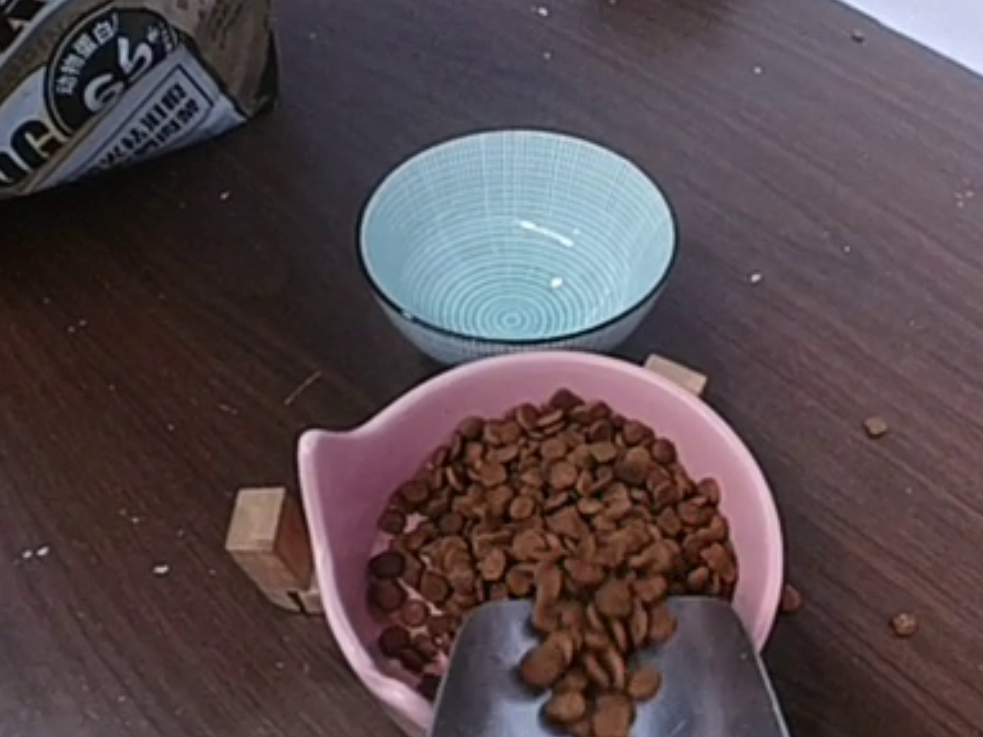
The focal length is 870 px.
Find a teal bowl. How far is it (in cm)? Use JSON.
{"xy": [509, 242], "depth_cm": 33.2}
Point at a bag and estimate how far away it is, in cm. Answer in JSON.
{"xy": [16, 6], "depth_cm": 21.8}
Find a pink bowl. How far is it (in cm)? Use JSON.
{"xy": [355, 468], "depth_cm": 23.9}
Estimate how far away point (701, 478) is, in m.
0.27
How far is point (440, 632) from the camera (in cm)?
23.3
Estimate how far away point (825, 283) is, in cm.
37.6
